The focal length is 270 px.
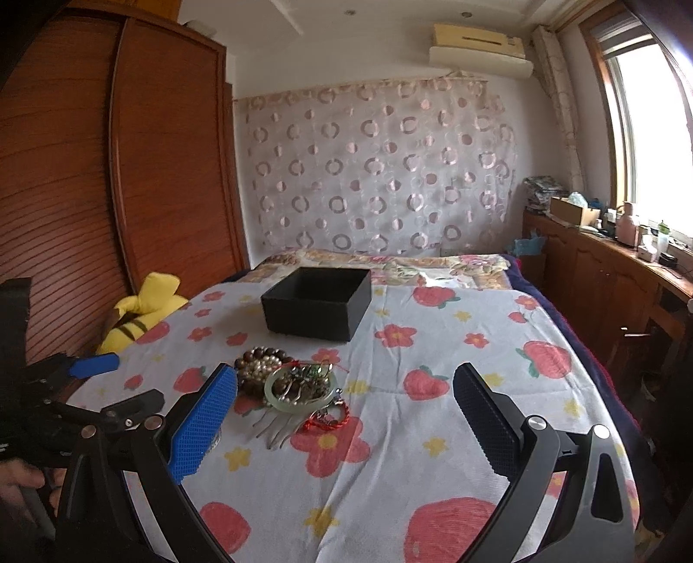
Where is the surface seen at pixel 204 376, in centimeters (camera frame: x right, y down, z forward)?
(-17.5, 10.5, 29.0)

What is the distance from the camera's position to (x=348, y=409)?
0.24 meters

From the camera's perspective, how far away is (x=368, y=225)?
2.16 meters

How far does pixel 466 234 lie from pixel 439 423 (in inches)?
82.49

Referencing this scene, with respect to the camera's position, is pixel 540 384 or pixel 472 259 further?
pixel 472 259

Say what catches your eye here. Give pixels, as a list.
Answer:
- red cord bracelet (328,418)
- wooden cabinet (607,277)
- wooden wardrobe (108,173)

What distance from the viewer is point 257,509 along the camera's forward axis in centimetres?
14.2

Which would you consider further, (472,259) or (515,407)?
(472,259)

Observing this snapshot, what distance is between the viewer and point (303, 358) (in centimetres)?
31.8

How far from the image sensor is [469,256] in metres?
1.37

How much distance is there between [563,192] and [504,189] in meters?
0.53

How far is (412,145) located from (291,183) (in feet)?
3.45

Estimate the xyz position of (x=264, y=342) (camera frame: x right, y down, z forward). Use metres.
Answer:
(-0.112, 0.070, 0.355)

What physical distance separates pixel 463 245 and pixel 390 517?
7.225 ft

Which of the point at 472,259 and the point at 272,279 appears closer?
the point at 272,279

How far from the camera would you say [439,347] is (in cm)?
31.4

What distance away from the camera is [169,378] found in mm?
282

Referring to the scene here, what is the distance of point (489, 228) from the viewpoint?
75.75 inches
